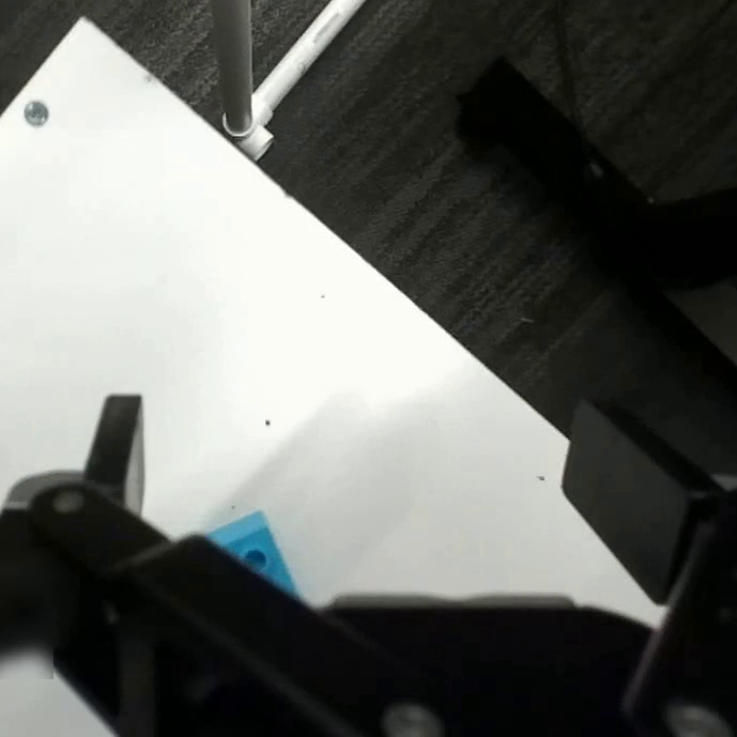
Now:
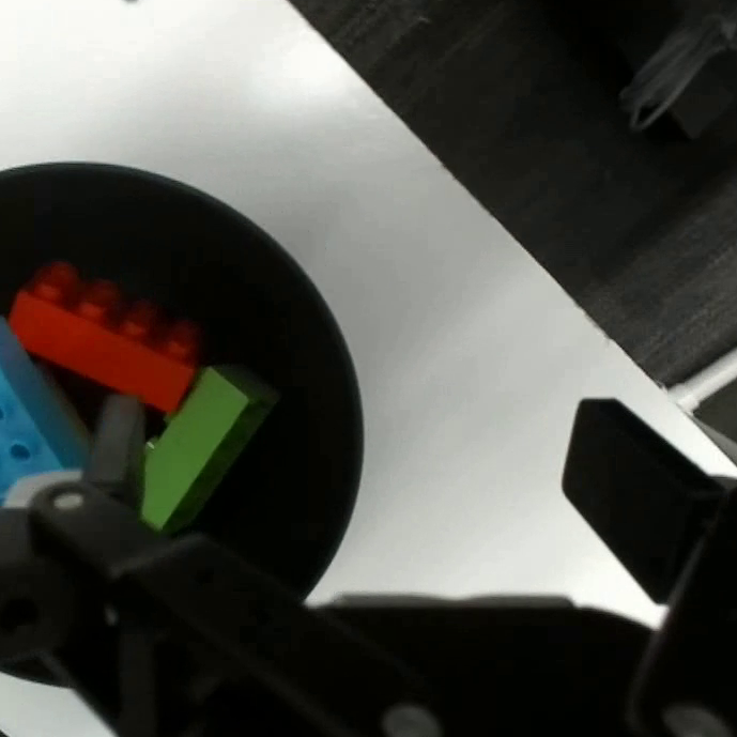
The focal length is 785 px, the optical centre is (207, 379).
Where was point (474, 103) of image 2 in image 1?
[572, 390]
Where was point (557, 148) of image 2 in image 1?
[656, 429]
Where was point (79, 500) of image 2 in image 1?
on the gripper
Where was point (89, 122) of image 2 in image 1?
out of view
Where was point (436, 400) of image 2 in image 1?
out of view
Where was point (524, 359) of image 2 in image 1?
out of view
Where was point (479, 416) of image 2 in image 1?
out of view
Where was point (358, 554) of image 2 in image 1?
out of view
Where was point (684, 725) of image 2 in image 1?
on the gripper
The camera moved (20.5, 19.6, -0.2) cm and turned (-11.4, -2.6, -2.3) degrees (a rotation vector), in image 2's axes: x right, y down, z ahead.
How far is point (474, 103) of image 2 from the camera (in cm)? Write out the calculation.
In image 1: (572, 390)
Lens distortion: small
Without the rotation = (572, 390) rotated by (11.4, 2.6, 2.3) degrees = (625, 247)
Parallax in x = 625 - 474 = 151 px
Pixels from centre = 625 - 207 = 418 px
Depth = (focal length * move right - pixels from centre * move ahead) / parallax = (785 * 20.5 - 418 * (-0.2)) / 151 = (16092.5 - (-83.6)) / 151 = 16176.1 / 151 = 107.1 cm
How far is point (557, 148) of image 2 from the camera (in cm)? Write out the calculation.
In image 1: (656, 429)
Lens distortion: small
Without the rotation = (656, 429) rotated by (11.4, 2.6, 2.3) degrees = (708, 291)
Parallax in x = 708 - 557 = 151 px
Pixels from centre = 708 - 207 = 501 px
Depth = (focal length * move right - pixels from centre * move ahead) / parallax = (785 * 20.5 - 501 * (-0.2)) / 151 = (16092.5 - (-100.2)) / 151 = 16192.7 / 151 = 107.2 cm
